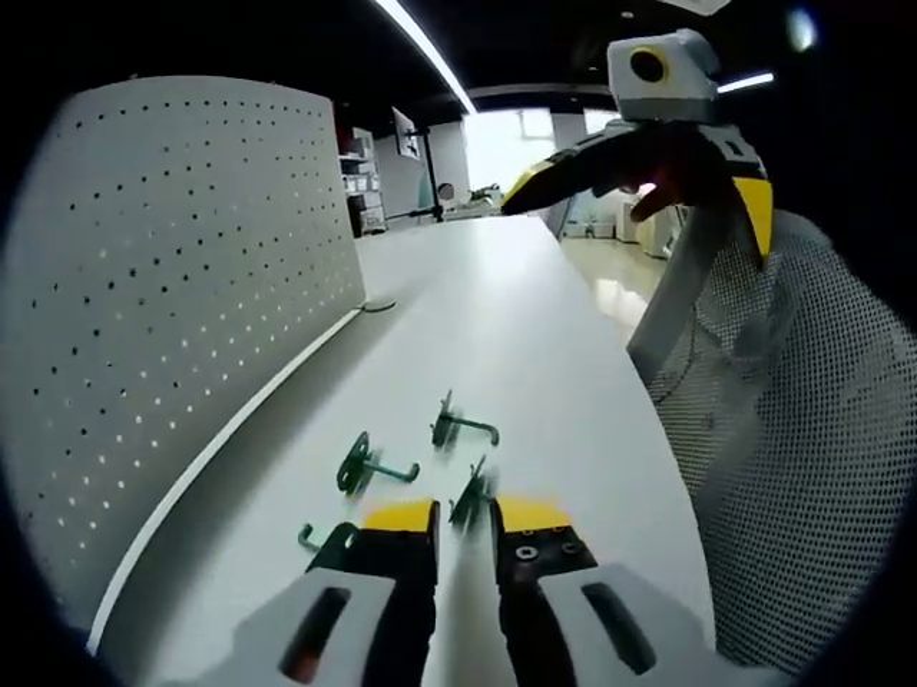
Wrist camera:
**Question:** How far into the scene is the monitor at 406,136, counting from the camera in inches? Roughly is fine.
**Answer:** ~66 inches.

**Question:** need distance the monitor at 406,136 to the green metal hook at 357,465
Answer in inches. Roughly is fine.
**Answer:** ~87 inches.

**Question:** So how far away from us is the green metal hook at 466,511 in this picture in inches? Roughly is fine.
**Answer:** ~6 inches.

